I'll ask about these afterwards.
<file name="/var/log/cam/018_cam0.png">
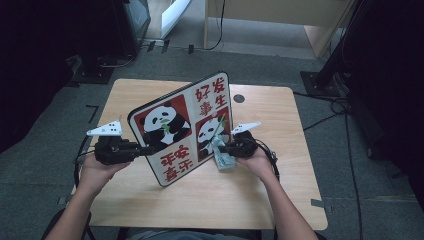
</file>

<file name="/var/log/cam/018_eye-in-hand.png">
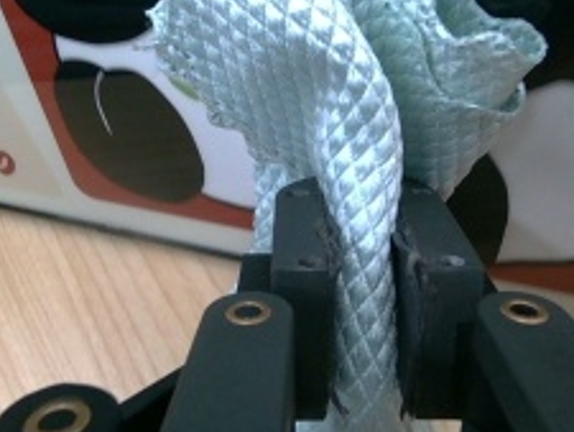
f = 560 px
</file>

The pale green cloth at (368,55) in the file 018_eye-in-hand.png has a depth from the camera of 7.8 cm.
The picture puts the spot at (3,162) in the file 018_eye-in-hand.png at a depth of 16.2 cm.
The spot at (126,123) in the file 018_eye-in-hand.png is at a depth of 13.1 cm.
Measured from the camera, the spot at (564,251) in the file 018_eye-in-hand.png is 11.5 cm away.
